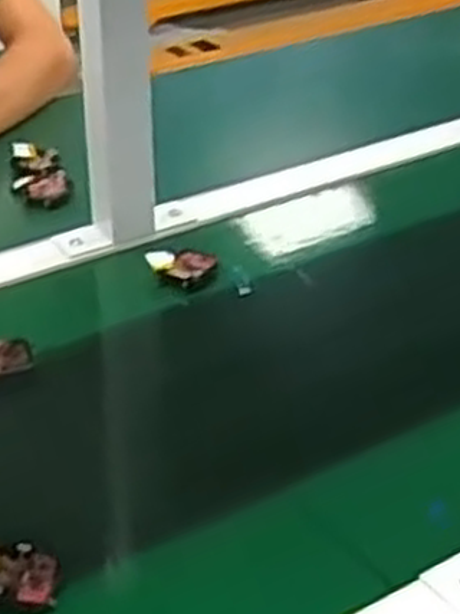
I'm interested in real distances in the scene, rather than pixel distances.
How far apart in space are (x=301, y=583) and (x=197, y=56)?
2.201 m

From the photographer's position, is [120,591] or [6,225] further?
[6,225]

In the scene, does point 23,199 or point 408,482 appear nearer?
point 408,482

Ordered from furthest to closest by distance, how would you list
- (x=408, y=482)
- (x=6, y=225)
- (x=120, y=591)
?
(x=6, y=225)
(x=408, y=482)
(x=120, y=591)

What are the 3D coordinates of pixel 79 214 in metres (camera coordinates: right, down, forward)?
(-0.125, -0.076, 0.891)

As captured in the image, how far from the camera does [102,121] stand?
80.7 cm

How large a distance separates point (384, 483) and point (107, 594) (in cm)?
17.5

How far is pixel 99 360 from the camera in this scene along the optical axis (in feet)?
3.188

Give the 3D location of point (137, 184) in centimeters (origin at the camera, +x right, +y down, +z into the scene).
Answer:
(-7.2, -9.5, 83.1)

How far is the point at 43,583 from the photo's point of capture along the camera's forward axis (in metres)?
0.556

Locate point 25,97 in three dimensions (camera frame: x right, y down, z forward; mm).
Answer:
(-198, -203, 1030)

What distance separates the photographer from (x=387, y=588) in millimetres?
569

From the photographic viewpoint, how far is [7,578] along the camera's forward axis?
21.84 inches

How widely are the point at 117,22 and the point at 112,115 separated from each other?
72mm

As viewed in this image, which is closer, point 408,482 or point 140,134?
point 408,482

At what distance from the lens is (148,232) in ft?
2.779

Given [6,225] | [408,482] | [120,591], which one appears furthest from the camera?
[6,225]

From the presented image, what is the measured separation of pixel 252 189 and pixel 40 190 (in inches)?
7.25

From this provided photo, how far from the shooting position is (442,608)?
1.784 feet

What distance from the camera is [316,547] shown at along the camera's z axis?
0.604 meters

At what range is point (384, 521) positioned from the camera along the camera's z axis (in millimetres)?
614

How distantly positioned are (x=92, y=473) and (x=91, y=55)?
41.9 centimetres
